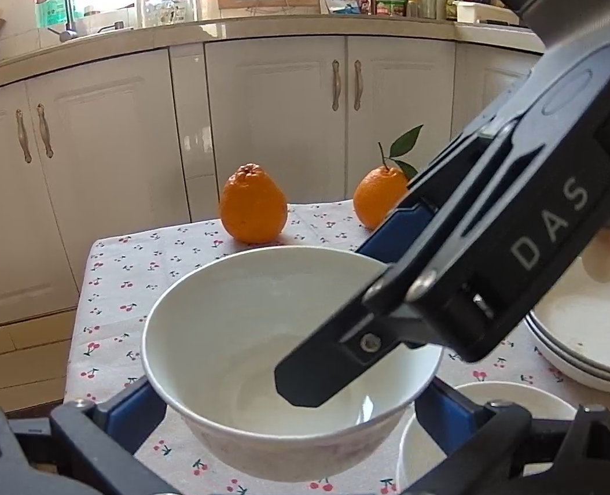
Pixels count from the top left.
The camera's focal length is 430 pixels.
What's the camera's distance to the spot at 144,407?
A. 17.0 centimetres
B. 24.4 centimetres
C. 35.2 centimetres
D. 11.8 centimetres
D
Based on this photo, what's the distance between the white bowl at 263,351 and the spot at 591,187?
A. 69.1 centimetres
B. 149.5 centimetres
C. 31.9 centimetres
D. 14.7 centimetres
D
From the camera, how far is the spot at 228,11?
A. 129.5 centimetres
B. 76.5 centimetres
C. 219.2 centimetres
A
